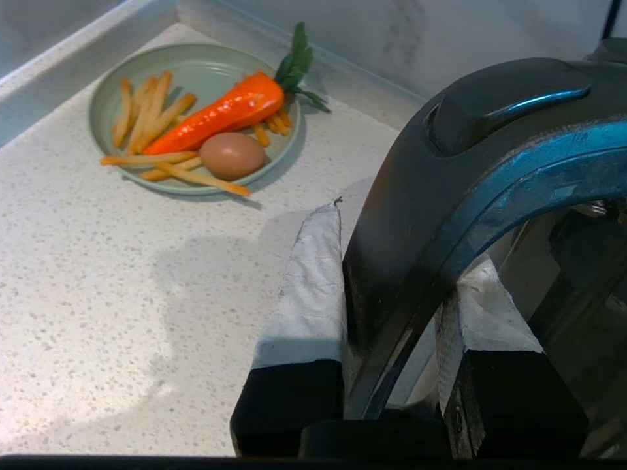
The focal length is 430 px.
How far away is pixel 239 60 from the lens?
482mm

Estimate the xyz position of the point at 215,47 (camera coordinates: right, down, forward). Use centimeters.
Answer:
(-10.6, -20.7, 48.1)

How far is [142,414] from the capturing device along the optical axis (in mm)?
313

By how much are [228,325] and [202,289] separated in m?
0.040

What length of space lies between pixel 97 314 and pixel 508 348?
0.341 metres

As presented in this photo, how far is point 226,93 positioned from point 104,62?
6.07 inches

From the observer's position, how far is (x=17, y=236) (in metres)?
0.375

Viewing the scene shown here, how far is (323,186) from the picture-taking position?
1.433 feet

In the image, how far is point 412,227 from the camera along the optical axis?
0.094 metres

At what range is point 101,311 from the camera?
35.0cm

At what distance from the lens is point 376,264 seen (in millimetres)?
104

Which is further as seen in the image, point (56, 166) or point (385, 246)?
point (56, 166)

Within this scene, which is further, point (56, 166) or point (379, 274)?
point (56, 166)

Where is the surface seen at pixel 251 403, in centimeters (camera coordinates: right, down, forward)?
(-1.1, 2.9, 7.4)

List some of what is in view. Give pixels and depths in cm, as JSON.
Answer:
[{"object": "green plate", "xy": [197, 65], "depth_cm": 47.9}]

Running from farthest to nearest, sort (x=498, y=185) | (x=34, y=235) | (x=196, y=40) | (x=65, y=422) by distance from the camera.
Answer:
(x=196, y=40) → (x=34, y=235) → (x=65, y=422) → (x=498, y=185)

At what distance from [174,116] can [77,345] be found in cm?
23.2

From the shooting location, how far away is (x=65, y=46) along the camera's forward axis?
439mm
